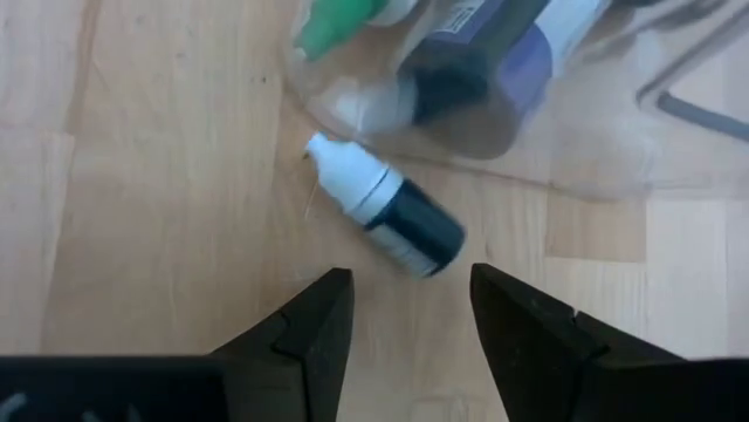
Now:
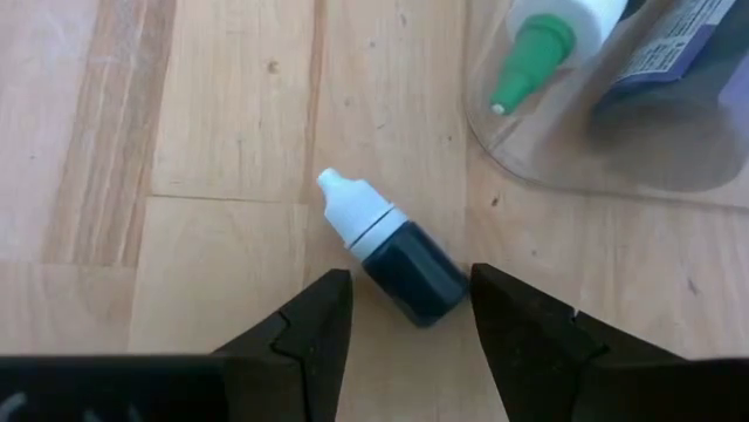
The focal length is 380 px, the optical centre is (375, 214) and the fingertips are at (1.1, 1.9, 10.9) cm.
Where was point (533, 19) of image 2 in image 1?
out of view
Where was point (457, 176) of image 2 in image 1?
[268, 123]
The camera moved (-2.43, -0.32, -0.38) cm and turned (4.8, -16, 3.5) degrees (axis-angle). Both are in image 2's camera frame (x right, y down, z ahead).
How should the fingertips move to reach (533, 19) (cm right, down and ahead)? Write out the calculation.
In image 1: out of view, so can't triangulate
Estimated depth ≈ 9.7 cm
Right of the camera = (x - centre x) * depth / focal length = (533 - 375) * 9.7 / 380 = 4.0 cm
Down from the camera = (y - centre y) * depth / focal length = (19 - 214) * 9.7 / 380 = -5.0 cm
From the fingertips = (right, down, depth) - fingertips = (4.0, -5.0, 9.7) - (1.1, 1.9, 10.9) = (2.9, -6.9, -1.2) cm
Would the fingertips close on that exact spot? no
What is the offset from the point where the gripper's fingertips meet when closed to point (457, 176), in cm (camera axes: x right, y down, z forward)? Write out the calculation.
In image 1: (268, 123)
Lens distortion: small
Corrected for the turn = (268, 123) rotated by (-4.8, 16, -3.5) degrees = (374, 162)
Parallax in x = 374 - 457 = -83 px
Pixels from centre = 374 - 375 = -1 px
Depth = (focal length * move right - pixels from centre * move ahead) / parallax = (380 * (-2.43) - (-1) * (-0.38)) / (-83) = (-923.4 - 0.38) / (-83) = -923.78 / (-83) = 11.1 cm
Right of the camera = (x - centre x) * depth / focal length = (457 - 375) * 11.1 / 380 = 2.4 cm
Down from the camera = (y - centre y) * depth / focal length = (176 - 214) * 11.1 / 380 = -1.1 cm
From the fingertips = (right, down, depth) - fingertips = (2.4, -1.1, 11.1) - (1.1, 1.9, 10.9) = (1.3, -3.0, 0.2) cm
Would the fingertips close on that exact spot? no
